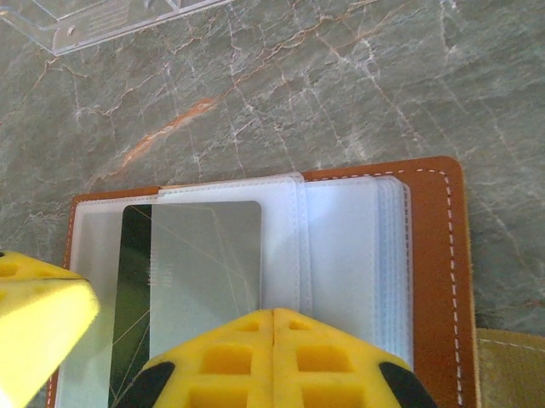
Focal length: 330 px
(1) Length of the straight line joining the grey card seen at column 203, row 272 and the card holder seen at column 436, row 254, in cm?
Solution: Around 6.6 cm
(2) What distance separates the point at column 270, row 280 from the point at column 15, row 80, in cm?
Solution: Around 22.4 cm
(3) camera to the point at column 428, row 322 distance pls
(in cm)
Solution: Around 8.0 cm
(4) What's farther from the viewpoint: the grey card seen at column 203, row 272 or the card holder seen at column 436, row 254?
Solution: The grey card
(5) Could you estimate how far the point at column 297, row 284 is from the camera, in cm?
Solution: Around 9.1 cm
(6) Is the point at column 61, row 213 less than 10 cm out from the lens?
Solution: No
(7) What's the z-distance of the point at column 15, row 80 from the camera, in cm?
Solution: Around 21.0 cm
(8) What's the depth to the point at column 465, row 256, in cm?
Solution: Around 7.8 cm
